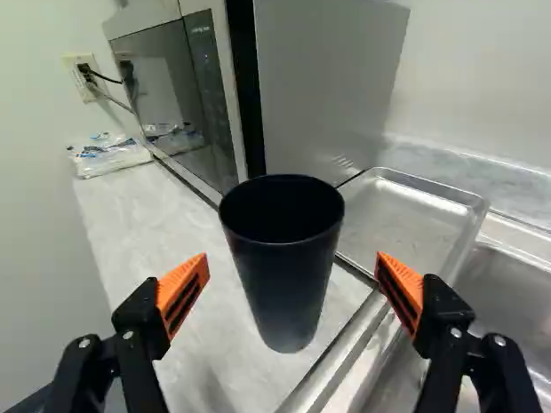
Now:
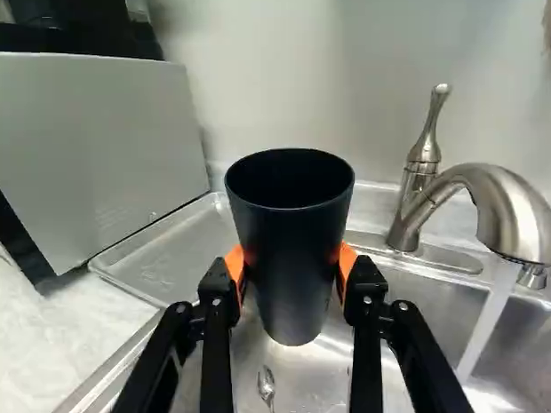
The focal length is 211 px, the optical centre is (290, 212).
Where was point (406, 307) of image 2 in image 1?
on the gripper
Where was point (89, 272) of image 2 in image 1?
hidden
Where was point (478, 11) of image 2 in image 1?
out of view
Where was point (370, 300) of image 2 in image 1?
on the gripper
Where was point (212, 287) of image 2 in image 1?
moved
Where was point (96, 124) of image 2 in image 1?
[335, 74]
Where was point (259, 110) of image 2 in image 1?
[484, 71]
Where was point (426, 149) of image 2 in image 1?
out of view
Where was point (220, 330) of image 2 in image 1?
on the gripper
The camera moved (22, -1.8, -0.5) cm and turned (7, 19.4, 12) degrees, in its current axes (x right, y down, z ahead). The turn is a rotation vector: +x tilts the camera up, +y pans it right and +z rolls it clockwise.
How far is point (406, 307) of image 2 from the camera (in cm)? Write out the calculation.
Same point in image 1: it moves with the camera, so can't triangulate
Depth by eye ≈ 11.7 cm
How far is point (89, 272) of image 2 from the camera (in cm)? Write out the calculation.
Same point in image 1: hidden, so can't triangulate
Depth by eye ≈ 35.0 cm
